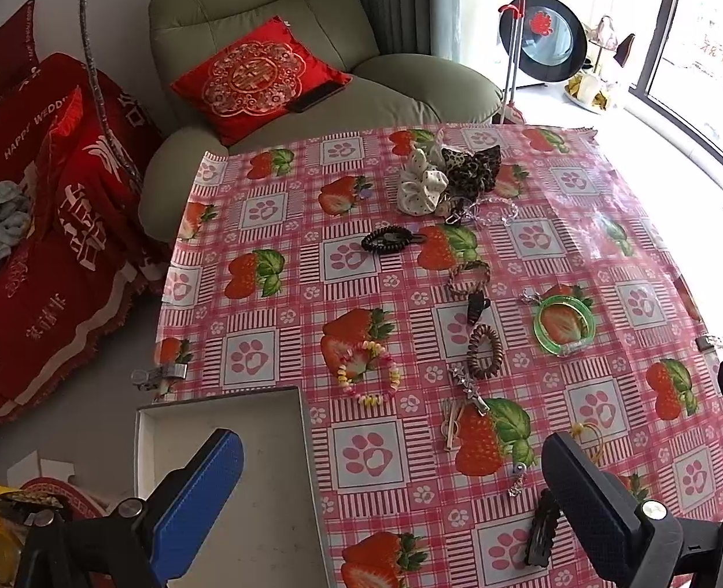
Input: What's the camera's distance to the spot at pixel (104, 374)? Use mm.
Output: 1006 mm
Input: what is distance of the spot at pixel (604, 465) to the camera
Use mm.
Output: 276 mm
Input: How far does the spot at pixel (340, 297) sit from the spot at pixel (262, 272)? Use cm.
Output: 11.7 cm
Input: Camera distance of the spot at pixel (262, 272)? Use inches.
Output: 18.2 in
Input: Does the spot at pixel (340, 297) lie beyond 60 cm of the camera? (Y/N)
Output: N
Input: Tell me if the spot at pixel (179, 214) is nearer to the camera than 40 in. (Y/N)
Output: Y
